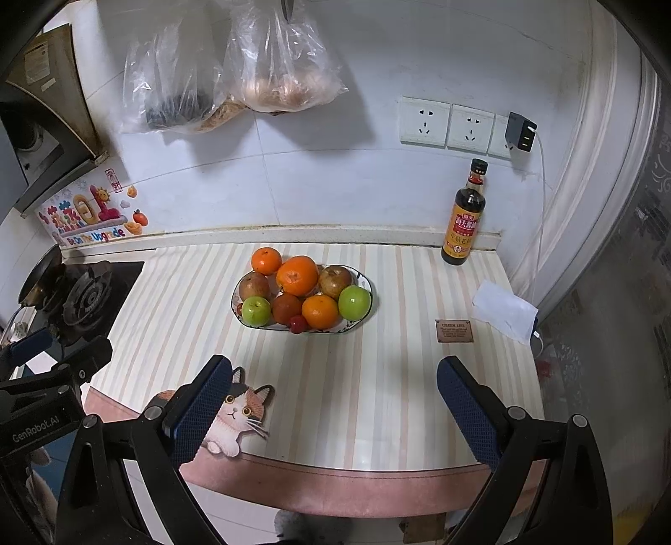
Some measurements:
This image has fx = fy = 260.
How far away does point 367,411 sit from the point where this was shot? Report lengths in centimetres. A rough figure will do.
37
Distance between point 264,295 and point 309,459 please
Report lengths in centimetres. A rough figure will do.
30
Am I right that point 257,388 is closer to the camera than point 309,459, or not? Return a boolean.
False
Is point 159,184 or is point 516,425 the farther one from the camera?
point 159,184
